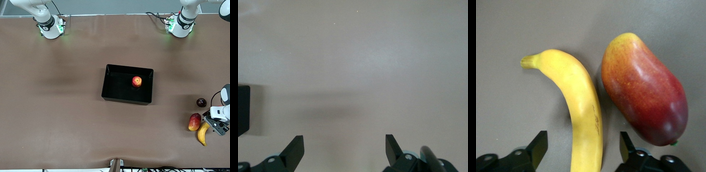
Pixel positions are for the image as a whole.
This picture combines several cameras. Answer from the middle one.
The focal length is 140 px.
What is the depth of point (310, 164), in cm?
67.9
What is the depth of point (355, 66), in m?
0.625
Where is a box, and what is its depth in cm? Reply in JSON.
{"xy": [242, 107], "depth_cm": 60.2}
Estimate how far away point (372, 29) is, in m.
0.606
